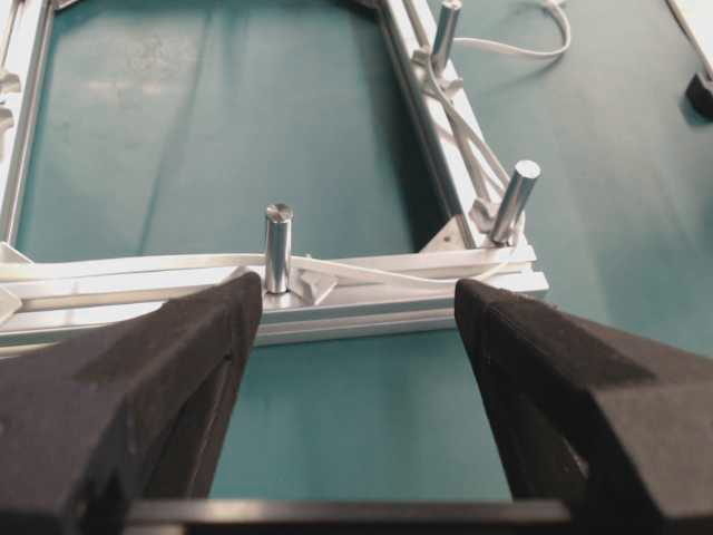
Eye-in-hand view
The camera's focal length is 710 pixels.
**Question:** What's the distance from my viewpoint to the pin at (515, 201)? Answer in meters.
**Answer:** 0.359 meters

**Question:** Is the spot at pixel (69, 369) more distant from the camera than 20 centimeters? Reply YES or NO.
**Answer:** NO

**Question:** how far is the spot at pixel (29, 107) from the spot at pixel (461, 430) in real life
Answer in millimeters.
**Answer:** 323 millimeters

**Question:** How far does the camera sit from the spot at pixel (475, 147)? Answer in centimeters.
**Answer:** 43.9 centimeters

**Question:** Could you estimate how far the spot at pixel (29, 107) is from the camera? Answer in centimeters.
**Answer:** 43.9 centimeters

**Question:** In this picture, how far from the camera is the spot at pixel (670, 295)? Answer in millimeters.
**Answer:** 411 millimeters

